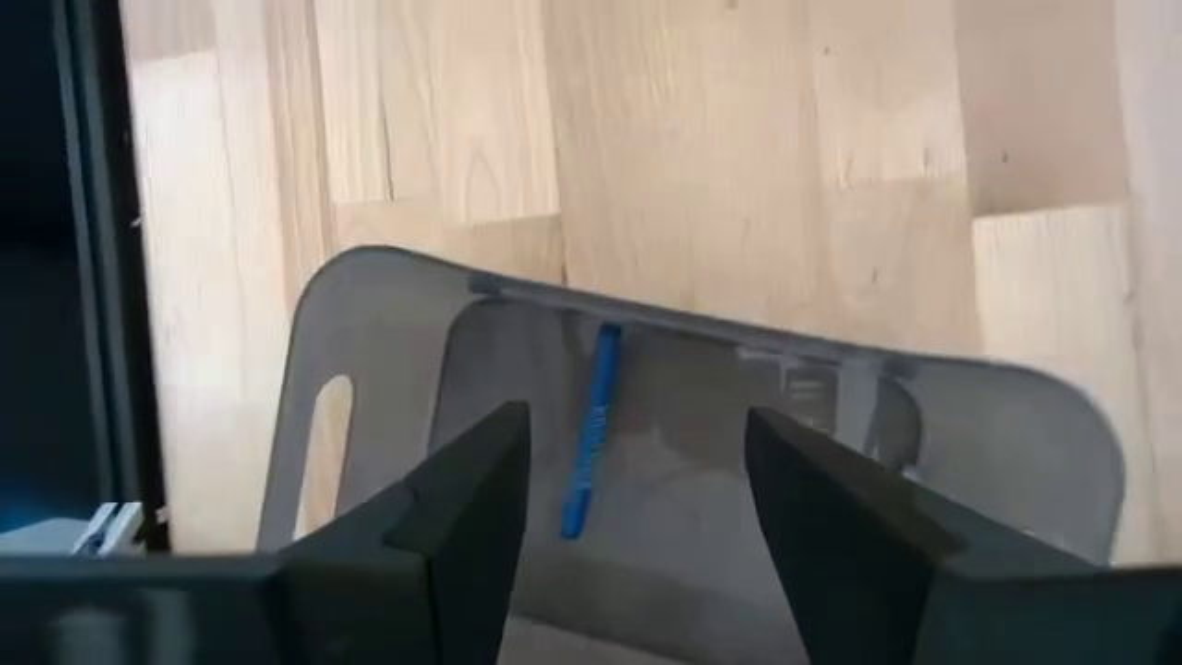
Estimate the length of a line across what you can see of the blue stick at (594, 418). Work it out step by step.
Real size ≈ 8.1 cm
Opposite edges: (571, 537), (614, 324)
Size in pixels = √((614 − 571)² + (537 − 324)²) = 217 px
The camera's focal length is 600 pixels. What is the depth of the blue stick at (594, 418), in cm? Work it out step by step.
Distance = focal length × real size / size in pixels = 600 × 8.1 / 217 = 22.4 cm
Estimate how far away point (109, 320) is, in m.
0.255
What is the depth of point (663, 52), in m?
0.215
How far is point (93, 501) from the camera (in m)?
0.260
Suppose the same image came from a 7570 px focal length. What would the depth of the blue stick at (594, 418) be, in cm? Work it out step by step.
Distance = focal length × real size / size in pixels = 7570 × 8.1 / 217 = 282.6 cm
